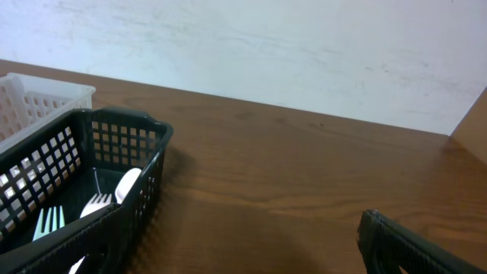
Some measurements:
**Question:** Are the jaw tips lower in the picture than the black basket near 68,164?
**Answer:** Yes.

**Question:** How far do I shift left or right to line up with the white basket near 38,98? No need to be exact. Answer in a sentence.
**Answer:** I'd say 29 cm left.

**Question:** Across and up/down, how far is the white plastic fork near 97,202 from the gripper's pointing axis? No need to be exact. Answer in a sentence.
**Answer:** You'd move 16 cm left and 11 cm down.

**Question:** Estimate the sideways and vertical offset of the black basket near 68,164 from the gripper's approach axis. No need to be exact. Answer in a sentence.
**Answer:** The gripper should go 21 cm left and 8 cm down.

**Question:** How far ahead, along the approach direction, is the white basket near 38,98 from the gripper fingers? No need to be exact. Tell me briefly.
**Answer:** 27 cm more.

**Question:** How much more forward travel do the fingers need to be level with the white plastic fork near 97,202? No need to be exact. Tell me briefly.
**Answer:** Something like 14 cm.

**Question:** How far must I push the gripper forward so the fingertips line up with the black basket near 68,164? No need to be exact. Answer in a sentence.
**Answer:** That'd be 18 cm.

